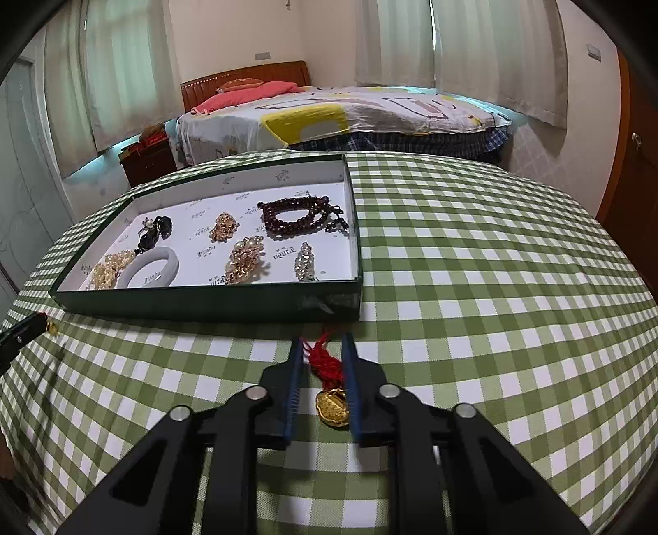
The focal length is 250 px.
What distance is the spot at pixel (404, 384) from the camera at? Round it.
0.12 meters

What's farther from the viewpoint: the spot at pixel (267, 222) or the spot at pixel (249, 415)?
the spot at pixel (267, 222)

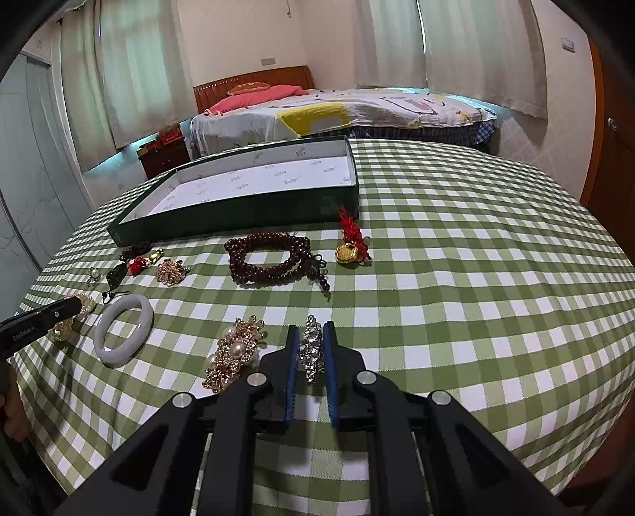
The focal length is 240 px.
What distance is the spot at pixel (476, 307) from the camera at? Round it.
0.13 meters

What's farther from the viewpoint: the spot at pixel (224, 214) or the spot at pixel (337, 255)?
the spot at pixel (224, 214)

